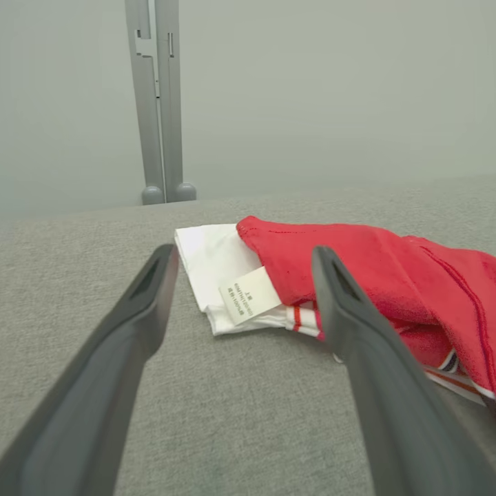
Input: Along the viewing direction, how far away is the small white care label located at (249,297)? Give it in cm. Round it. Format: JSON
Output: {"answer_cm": 20}
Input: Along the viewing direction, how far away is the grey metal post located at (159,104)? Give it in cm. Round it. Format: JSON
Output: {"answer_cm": 57}
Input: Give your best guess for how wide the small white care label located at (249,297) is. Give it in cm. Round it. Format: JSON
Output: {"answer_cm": 3}
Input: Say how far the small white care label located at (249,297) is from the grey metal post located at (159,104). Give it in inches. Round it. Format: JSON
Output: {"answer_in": 19}
